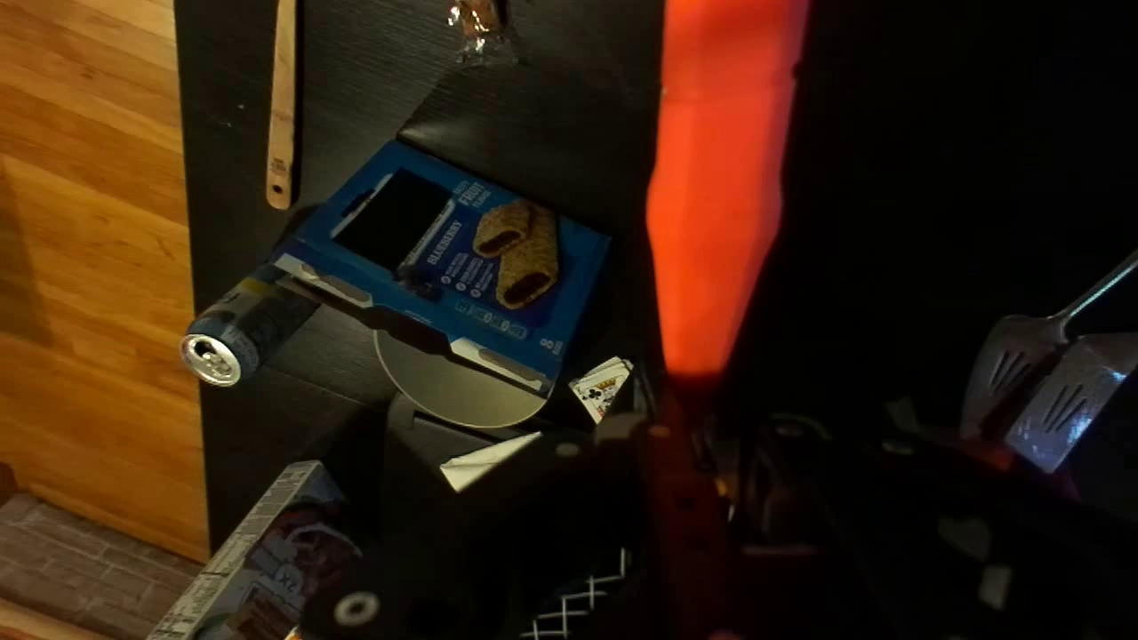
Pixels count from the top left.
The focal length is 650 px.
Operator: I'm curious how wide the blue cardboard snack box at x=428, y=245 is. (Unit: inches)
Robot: 7.8
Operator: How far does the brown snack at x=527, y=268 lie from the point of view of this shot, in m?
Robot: 0.487
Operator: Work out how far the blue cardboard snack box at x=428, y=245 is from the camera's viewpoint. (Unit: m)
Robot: 0.471
